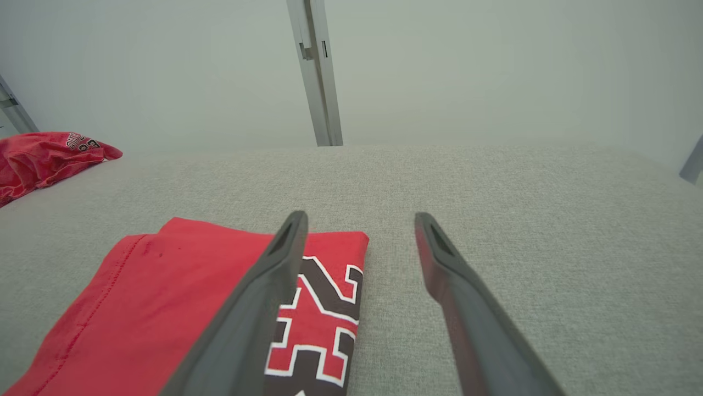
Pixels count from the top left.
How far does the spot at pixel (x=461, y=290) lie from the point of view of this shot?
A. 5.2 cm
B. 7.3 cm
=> B. 7.3 cm
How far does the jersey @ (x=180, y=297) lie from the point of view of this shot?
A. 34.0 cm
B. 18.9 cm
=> B. 18.9 cm
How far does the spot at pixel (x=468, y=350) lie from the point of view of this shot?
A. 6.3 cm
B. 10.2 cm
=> A. 6.3 cm
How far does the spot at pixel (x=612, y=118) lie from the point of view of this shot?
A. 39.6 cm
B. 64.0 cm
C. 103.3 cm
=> B. 64.0 cm
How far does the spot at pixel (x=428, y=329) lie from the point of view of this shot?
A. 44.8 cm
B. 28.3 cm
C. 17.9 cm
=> C. 17.9 cm
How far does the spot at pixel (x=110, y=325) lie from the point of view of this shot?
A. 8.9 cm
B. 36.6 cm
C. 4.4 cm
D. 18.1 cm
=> D. 18.1 cm
